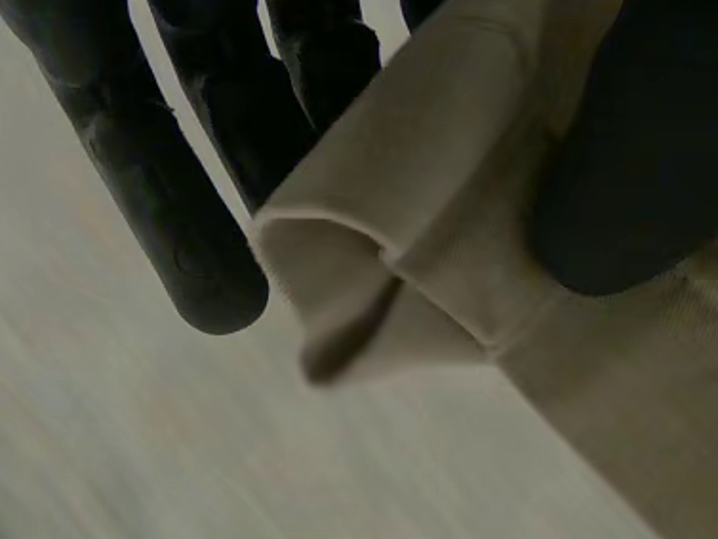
the spot at (378, 431) camera distance (m): 0.642
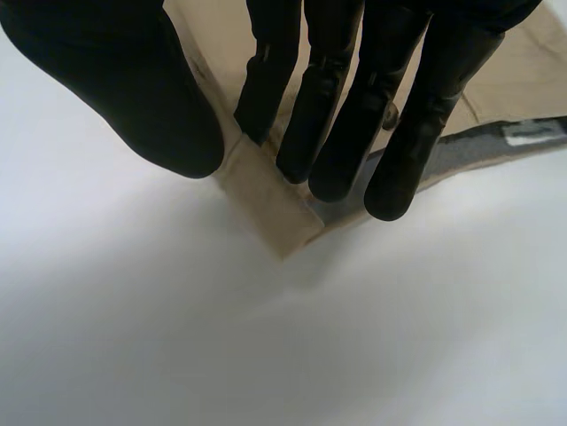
the spot at (217, 342) camera distance (m): 0.281
